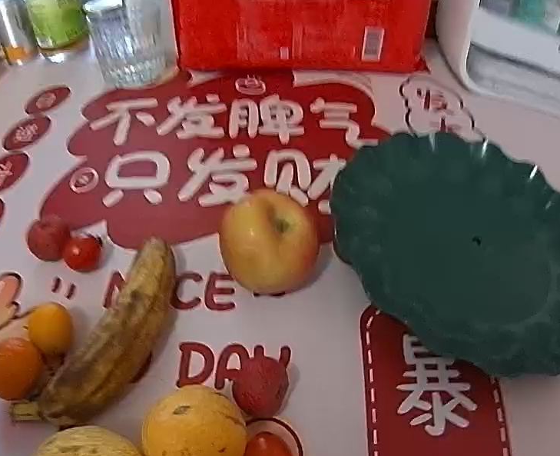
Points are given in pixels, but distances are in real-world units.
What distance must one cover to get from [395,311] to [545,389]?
129 millimetres

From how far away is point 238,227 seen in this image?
0.936 ft

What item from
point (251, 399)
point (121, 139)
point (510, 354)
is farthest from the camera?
point (121, 139)

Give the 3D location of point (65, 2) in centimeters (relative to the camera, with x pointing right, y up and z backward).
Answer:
(-26.3, 31.4, -52.5)

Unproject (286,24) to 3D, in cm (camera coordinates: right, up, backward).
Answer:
(1.2, 22.6, -48.3)

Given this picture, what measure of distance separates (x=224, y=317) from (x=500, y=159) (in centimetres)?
29.5

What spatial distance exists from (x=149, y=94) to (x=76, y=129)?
9.0 centimetres

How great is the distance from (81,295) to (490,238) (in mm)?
317

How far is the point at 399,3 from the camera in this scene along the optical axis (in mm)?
472

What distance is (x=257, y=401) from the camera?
0.24 metres

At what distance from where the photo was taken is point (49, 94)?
0.51 metres

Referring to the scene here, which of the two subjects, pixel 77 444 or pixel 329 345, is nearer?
pixel 77 444

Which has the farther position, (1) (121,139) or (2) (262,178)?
(1) (121,139)

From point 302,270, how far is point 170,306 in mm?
92

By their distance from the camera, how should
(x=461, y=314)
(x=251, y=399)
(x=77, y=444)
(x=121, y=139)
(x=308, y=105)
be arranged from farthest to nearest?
(x=308, y=105)
(x=121, y=139)
(x=461, y=314)
(x=251, y=399)
(x=77, y=444)

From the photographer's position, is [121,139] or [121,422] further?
[121,139]

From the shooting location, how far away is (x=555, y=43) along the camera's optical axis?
44.2cm

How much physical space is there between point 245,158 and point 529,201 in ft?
0.84

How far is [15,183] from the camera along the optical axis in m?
0.40

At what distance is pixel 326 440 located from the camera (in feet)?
0.82

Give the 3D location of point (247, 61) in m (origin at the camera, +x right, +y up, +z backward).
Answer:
(-0.032, 0.193, -0.514)

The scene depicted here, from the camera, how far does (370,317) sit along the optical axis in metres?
0.31

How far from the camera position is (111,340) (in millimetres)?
251
